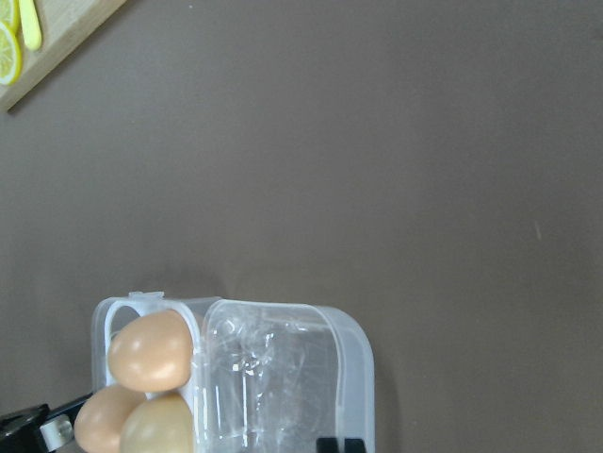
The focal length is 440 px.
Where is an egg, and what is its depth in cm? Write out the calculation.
Pixel: (149, 354)
Edge pixels: (108, 363), (192, 345)
Size in the image = sqrt((192 - 108)**2 + (363 - 345)**2) = 86 px
Actual size ~ 4.5 cm
Depth = focal length * actual size / size in the image = 440 * 4.5 / 86 = 23.0 cm
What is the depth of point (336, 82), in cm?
22.3
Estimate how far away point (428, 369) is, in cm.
19.3
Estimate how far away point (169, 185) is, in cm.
30.4
